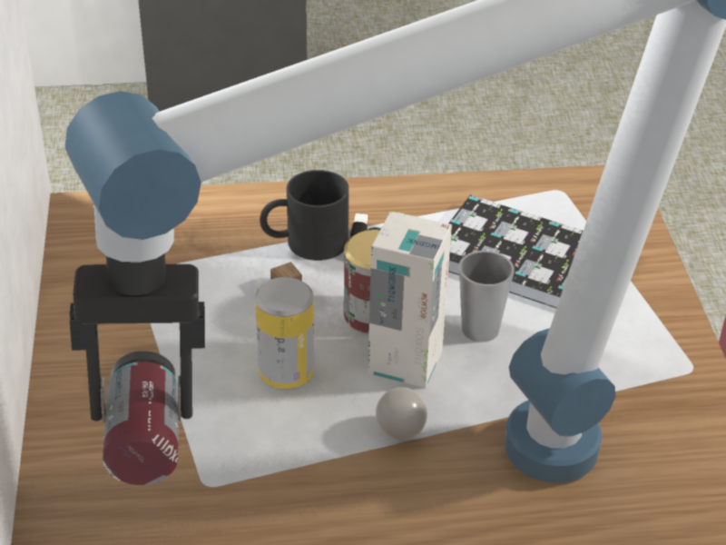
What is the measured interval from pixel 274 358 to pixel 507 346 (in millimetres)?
292

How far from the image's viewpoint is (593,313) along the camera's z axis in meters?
1.36

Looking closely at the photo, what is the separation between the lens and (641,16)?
1138mm

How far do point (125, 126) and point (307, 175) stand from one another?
0.76 m

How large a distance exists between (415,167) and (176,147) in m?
2.52

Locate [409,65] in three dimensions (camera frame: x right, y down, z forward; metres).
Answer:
(0.037, -0.162, 1.066)

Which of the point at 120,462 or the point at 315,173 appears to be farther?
the point at 315,173

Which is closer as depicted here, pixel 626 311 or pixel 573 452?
pixel 573 452

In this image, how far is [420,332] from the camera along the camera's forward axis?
1.53 metres

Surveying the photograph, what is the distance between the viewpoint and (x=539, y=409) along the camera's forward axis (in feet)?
4.67

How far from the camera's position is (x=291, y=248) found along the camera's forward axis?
1769 millimetres

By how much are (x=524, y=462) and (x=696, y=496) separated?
0.617ft

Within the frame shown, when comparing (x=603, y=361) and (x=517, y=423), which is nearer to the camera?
(x=517, y=423)

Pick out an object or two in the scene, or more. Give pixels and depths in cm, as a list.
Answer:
- mug (313, 222): 171.9 cm
- jar (142, 419): 114.6 cm

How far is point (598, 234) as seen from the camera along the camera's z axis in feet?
4.30

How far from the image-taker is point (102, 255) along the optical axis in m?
1.76

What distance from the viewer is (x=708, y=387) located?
5.225ft

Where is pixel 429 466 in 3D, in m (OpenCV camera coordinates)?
(0.073, 0.213, 1.491)
